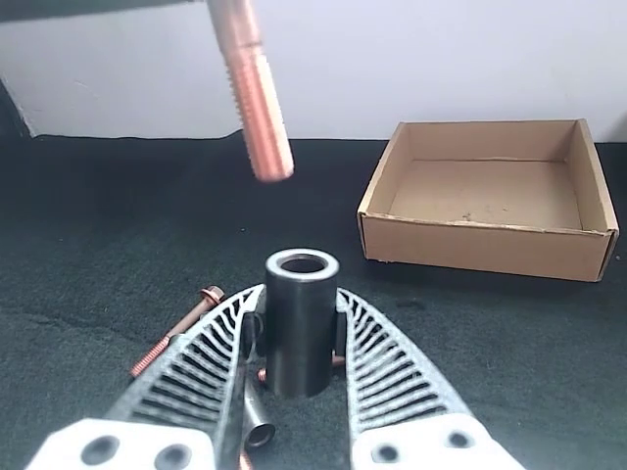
[request] Give the depth of the sleeve seen at 301,324 relative to the camera.
[reply] 0.117 m.
[request] the spot at 231,267 or the spot at 509,345 nearer to camera
[reply] The spot at 509,345.
[request] Estimate the camera's range to the spot at 327,107.
[reply] 0.464 m.
[request] does the spot at 560,21 sit closer to the lens than the spot at 507,443 does
[reply] Nope.
[request] How far does the camera sit from the spot at 125,316?
[reply] 0.331 m.
